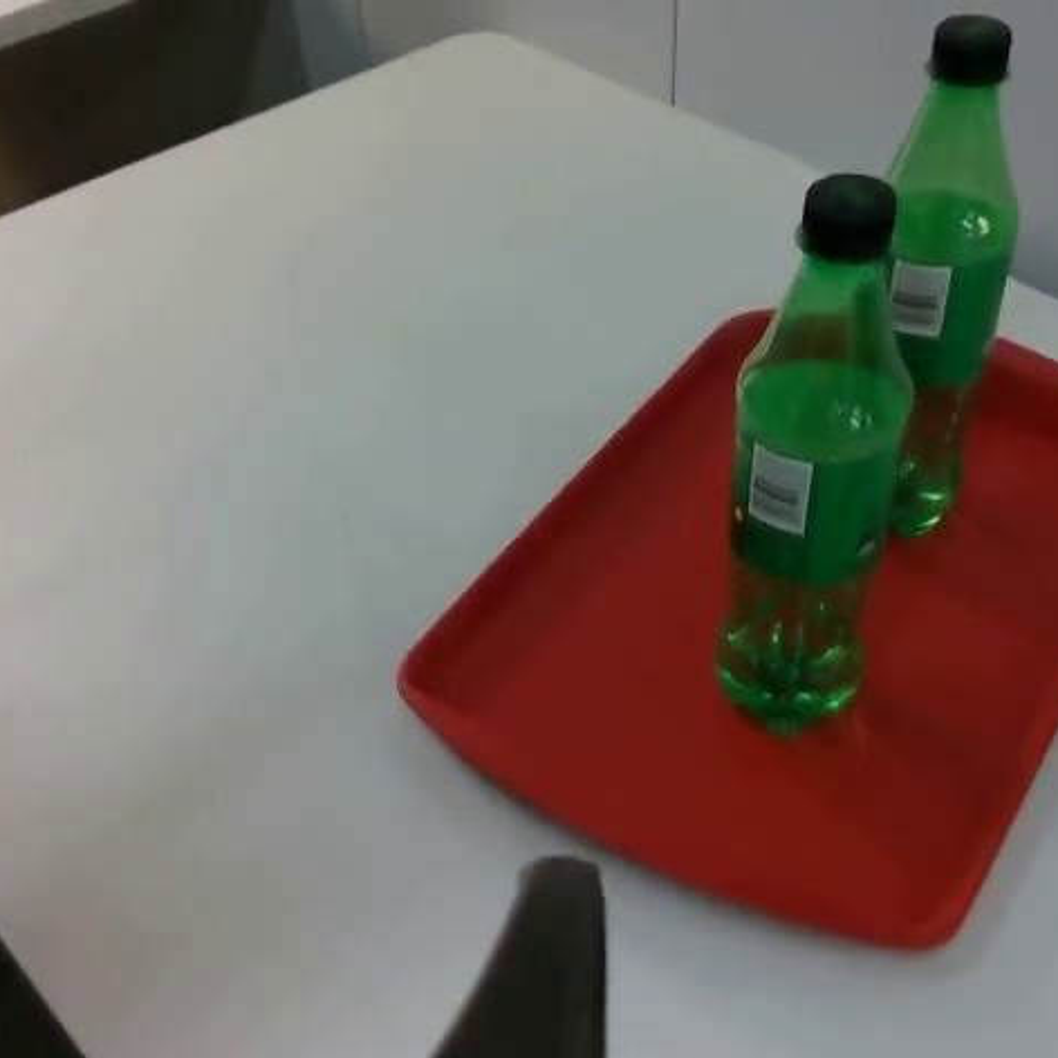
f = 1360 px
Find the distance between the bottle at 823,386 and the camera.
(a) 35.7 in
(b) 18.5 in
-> (b)
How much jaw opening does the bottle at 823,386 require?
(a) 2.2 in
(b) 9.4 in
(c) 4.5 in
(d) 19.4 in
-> (a)
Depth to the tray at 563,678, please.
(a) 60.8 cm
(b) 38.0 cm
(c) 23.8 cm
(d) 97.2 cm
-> (a)
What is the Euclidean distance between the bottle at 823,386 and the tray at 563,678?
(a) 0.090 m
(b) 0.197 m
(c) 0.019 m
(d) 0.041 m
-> (b)
